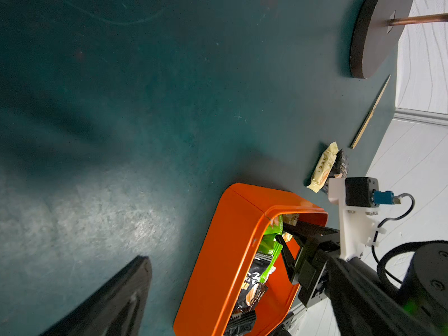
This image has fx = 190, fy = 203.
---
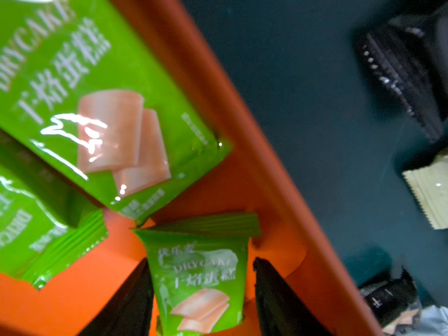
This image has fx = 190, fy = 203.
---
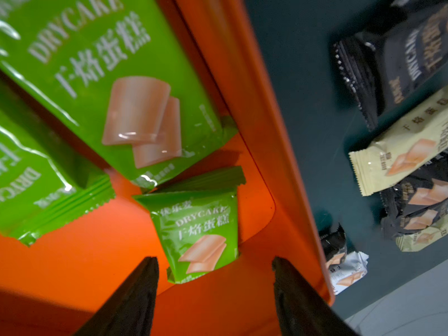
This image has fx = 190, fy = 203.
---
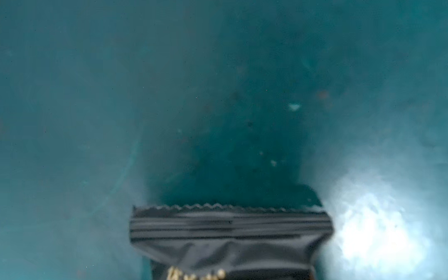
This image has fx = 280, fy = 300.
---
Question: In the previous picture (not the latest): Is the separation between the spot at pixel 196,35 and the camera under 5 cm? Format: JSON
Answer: {"value": false}

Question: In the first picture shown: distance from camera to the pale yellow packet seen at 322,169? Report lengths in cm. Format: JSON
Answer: {"value_cm": 31.7}

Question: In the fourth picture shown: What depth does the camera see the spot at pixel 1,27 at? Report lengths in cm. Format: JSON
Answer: {"value_cm": 7.1}

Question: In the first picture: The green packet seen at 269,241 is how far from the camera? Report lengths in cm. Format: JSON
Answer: {"value_cm": 25.1}

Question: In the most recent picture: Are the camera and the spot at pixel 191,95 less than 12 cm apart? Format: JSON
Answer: {"value": true}

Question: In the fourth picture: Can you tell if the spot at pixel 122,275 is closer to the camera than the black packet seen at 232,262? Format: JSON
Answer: {"value": false}

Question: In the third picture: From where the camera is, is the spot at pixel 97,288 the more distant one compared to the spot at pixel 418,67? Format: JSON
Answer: {"value": true}

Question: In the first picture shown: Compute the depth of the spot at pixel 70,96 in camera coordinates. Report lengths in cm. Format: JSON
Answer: {"value_cm": 10.2}

